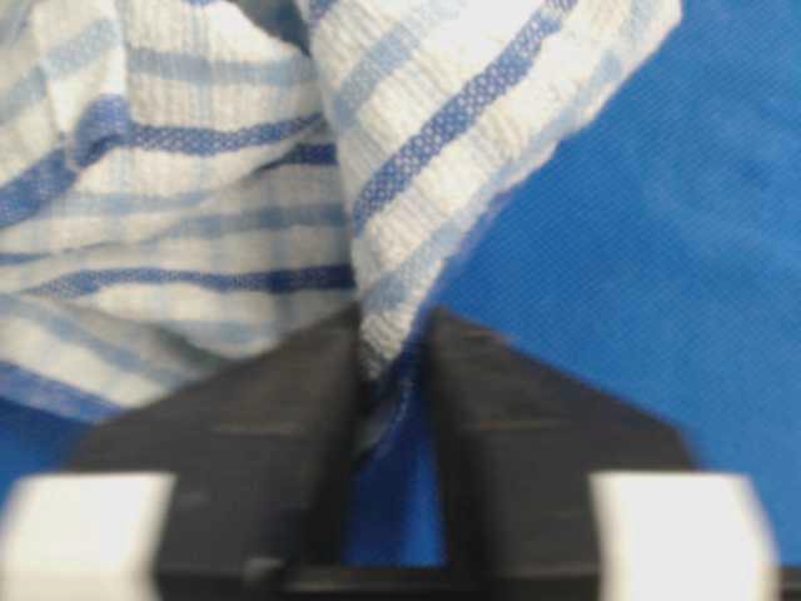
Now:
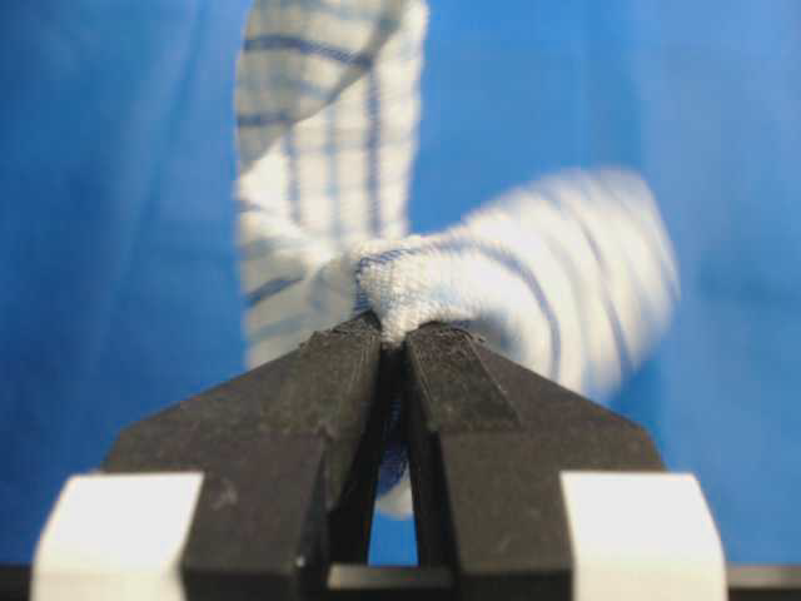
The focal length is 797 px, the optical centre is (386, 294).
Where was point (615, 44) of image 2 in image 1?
out of view
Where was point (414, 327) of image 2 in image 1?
moved
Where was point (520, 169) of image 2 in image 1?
out of view
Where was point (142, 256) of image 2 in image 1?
out of view
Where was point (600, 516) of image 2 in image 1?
on the gripper
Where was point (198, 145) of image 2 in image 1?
out of view
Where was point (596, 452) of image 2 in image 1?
on the gripper
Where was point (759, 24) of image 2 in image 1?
out of view
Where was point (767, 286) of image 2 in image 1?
out of view
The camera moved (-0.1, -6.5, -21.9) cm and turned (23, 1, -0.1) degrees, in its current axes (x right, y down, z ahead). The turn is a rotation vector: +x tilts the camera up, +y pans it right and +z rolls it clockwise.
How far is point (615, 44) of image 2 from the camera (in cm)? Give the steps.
Match in image 1: out of view, so can't triangulate
Depth ≈ 54.6 cm
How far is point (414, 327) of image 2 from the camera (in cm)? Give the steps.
Match in image 1: it moved, so can't triangulate
Depth ≈ 14.3 cm
